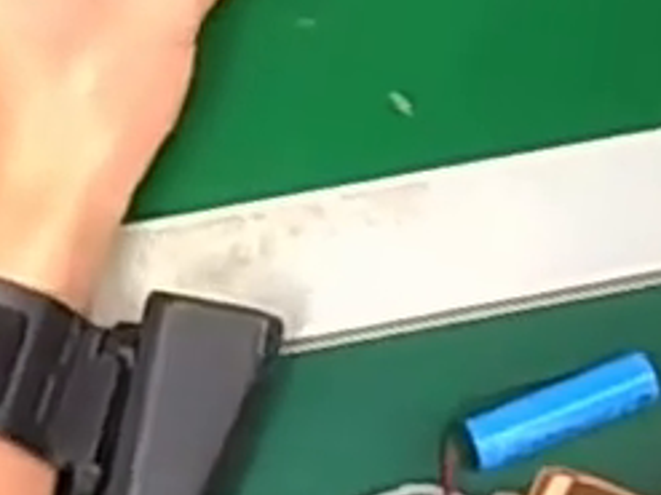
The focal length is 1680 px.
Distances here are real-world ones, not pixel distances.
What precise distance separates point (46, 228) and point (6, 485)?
0.198 ft

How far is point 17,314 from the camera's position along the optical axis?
38.5 cm

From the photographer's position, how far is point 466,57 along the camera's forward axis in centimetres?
68.1

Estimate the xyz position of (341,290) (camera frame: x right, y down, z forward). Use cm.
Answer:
(0.3, 1.1, 44.0)

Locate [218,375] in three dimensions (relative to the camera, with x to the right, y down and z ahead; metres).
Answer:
(-0.026, 0.030, 0.391)

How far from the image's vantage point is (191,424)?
1.277 feet

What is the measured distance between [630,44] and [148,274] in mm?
311

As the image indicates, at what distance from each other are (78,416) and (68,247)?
0.131 feet

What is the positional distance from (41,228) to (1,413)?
45 mm

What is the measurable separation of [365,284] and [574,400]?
2.51 inches

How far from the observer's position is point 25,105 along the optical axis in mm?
400

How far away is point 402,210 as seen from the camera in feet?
1.46

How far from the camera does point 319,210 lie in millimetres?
449

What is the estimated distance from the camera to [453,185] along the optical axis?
0.45 m

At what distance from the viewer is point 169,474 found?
38.8cm

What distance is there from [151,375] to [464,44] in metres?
0.32

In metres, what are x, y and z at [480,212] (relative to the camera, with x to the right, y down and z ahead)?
(0.040, -0.009, 0.446)

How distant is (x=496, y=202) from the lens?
1.467 feet
